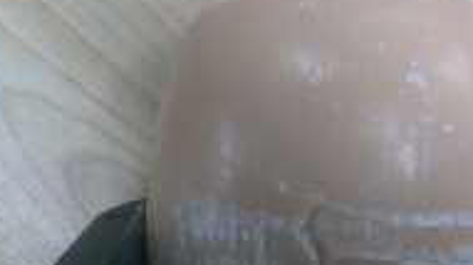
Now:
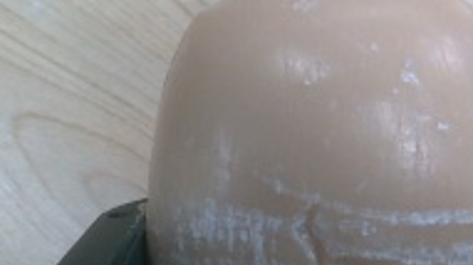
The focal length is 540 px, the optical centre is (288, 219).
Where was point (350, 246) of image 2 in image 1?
moved
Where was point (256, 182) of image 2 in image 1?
moved
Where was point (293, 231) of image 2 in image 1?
moved
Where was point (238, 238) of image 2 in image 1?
moved
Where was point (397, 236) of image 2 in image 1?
moved
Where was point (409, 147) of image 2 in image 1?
moved
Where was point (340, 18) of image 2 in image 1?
moved
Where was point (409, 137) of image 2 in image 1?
moved
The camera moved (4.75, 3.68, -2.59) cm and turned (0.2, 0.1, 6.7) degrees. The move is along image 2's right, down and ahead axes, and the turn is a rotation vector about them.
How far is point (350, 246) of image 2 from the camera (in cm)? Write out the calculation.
In image 1: it moved, so can't triangulate
Estimated depth ≈ 6.9 cm
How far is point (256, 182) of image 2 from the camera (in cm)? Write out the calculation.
In image 1: it moved, so can't triangulate
Estimated depth ≈ 6.7 cm
